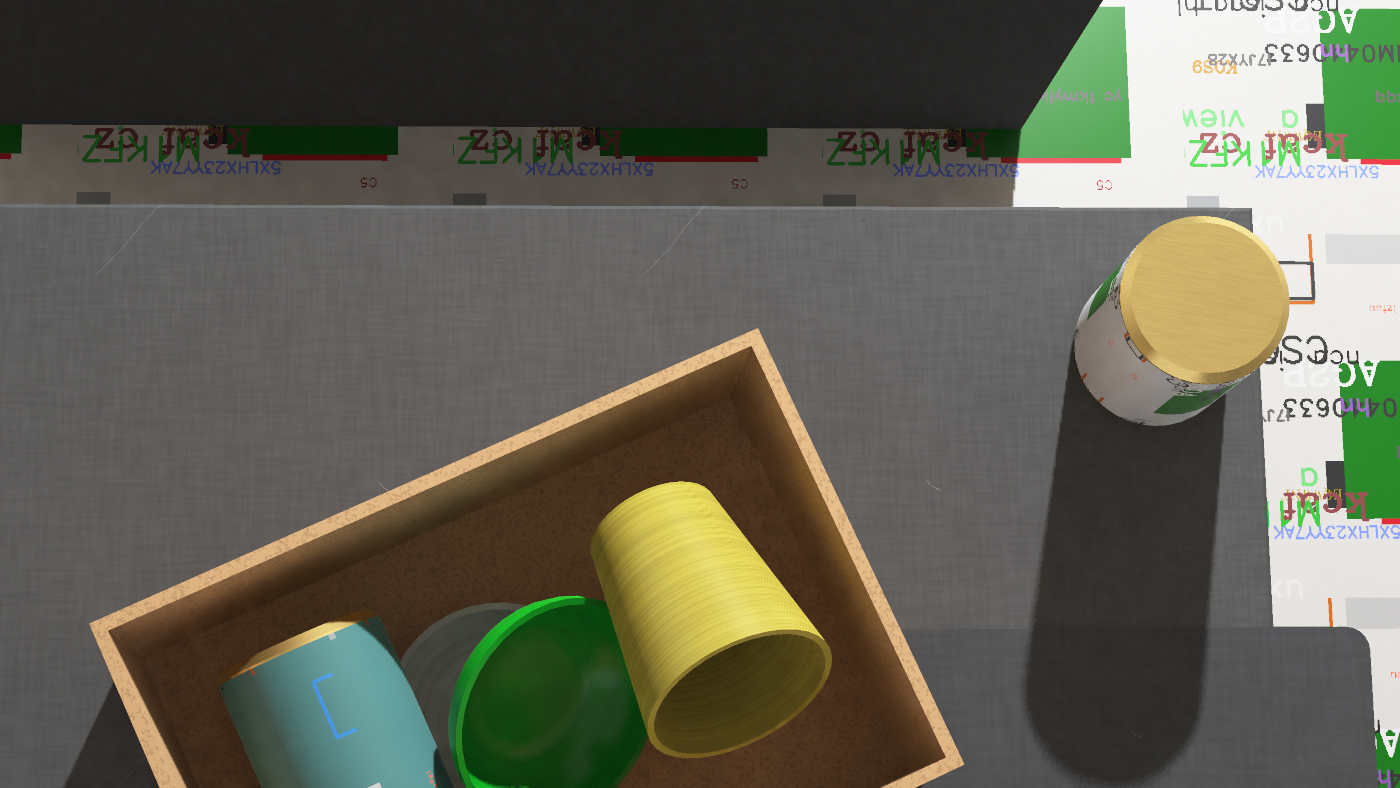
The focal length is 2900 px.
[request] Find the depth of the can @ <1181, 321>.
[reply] around 1.24 m
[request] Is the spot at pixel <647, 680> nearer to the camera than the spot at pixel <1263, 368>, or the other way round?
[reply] the spot at pixel <647, 680>
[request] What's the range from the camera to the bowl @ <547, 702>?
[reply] around 1.26 m
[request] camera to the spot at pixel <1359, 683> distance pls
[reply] around 1.32 m
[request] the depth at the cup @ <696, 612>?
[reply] around 1.16 m
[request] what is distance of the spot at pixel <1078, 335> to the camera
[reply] around 1.33 m
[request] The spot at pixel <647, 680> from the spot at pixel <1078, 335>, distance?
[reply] around 0.29 m
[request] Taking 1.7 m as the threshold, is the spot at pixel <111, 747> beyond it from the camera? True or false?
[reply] false
